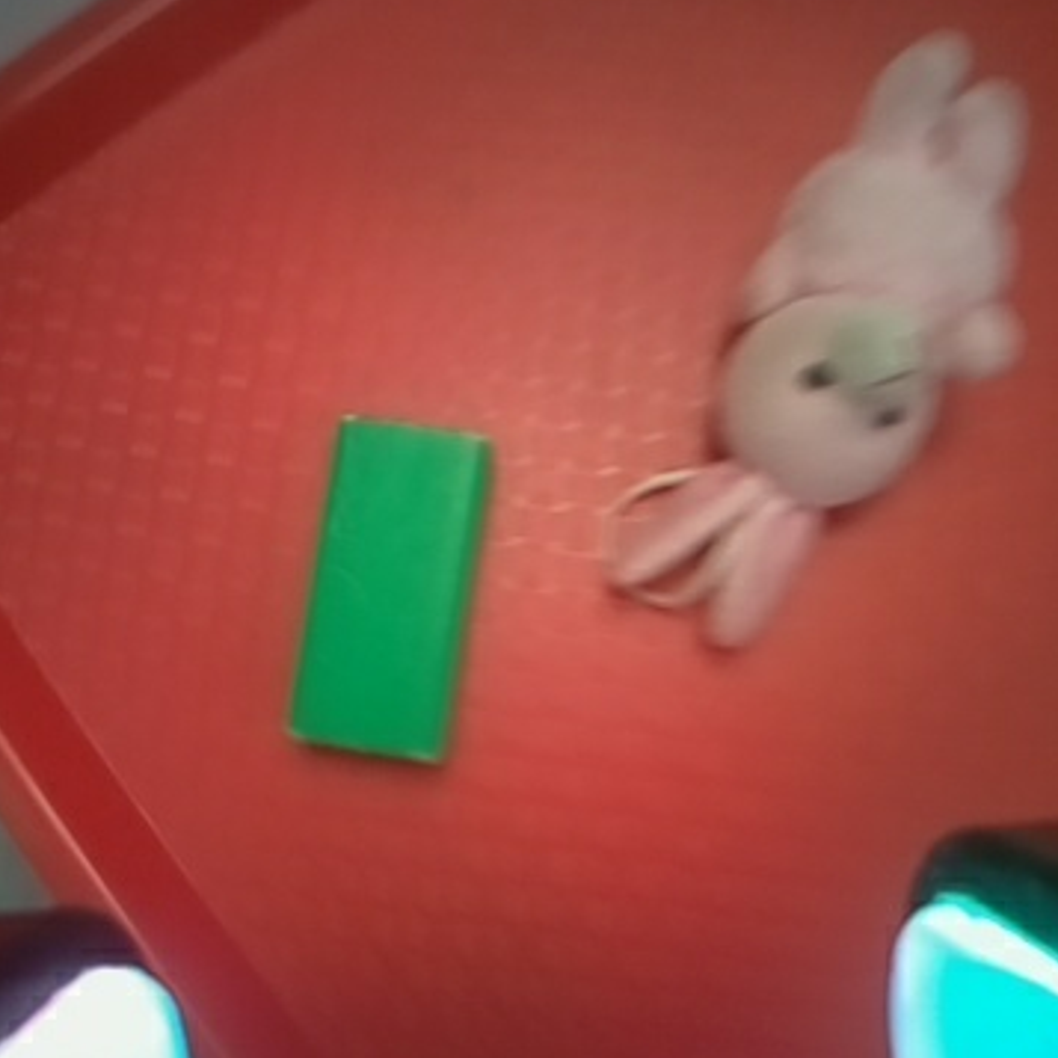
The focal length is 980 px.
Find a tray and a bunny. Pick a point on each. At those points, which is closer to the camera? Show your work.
Tray: at (531, 1000), depth ~ 18.9 cm
Bunny: at (869, 303), depth ~ 16.1 cm
Depths: 16.1 < 18.9
Closer to the camera: bunny
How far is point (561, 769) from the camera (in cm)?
19.2
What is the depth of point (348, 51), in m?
0.204
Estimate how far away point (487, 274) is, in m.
0.200
